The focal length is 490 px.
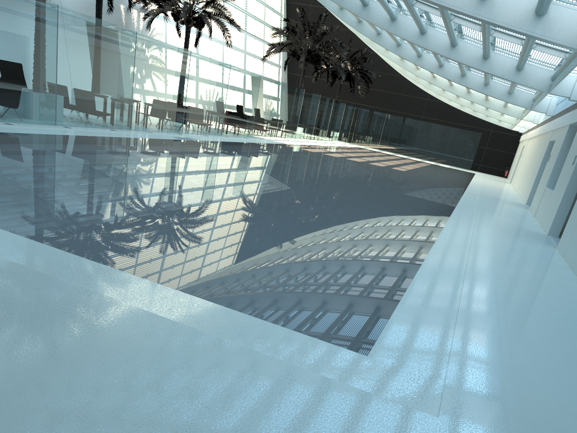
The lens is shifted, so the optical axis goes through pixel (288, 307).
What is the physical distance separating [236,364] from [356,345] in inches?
43.1

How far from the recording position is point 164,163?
10.3 meters

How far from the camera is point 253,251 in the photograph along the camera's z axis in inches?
217

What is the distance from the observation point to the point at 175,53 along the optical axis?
15.6 m

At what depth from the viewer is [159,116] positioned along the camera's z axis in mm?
15846

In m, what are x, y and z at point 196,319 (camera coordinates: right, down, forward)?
(-0.66, 0.08, 3.55)

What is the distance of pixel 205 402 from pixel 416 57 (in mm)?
20864

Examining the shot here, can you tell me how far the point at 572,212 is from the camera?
9.46 m

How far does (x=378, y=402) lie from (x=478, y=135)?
122 ft

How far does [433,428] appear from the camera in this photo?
2.78 meters

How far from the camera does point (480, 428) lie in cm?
287

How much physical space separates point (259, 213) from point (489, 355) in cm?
446

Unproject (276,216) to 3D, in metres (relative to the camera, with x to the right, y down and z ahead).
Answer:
(-0.18, -1.40, 7.53)

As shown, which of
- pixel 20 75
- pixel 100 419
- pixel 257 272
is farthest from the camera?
pixel 20 75

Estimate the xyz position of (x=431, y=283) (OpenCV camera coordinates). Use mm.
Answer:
(1662, -279, 5694)

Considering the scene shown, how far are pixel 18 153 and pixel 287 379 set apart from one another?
745cm

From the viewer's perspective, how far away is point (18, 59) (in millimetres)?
10766

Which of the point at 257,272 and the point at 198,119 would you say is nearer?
the point at 257,272

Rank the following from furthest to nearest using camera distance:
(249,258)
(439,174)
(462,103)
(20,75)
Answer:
(462,103)
(439,174)
(20,75)
(249,258)

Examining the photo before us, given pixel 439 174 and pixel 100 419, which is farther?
pixel 439 174

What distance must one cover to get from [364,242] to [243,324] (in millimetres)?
3842

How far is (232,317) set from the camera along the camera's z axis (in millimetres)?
3723
